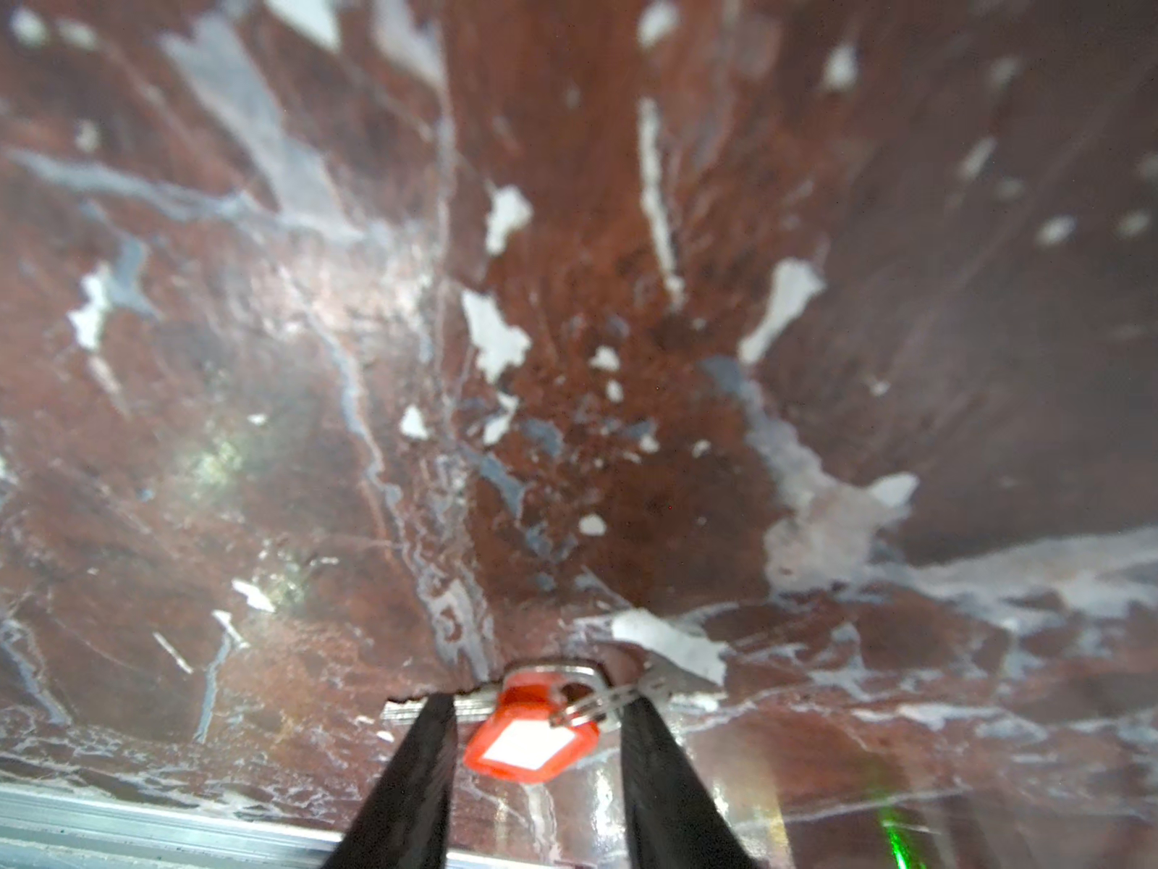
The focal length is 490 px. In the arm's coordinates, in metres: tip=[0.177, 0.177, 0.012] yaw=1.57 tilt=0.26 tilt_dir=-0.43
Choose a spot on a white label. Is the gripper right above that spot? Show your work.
White label: pixel (529, 733)
Where the gripper would land: (527, 709)
Gap right in the image ~ 0.001 m
Gap up in the image ~ -0.008 m
Image right, in the arm's axes = (cos(yaw), sin(yaw)) = (cos(1.57), sin(1.57)) = (0.001, 1.000)
Image up, in the arm's axes = (-sin(yaw), cos(yaw)) = (-1.000, 0.001)
Move = gap right * image right + gap up * image up = 0.001 * (0.001, 1.000) + (-0.008) * (-1.000, 0.001) = (0.008, 0.001) m
Goal = tip + move = (0.177, 0.177) + (0.008, 0.001) = (0.185, 0.178) m
Distance to move = sqrt(0.008**2 + 0.001**2) = 0.008 m
Lined up (within 0.02 m)? 0.008 < 0.02, so yes
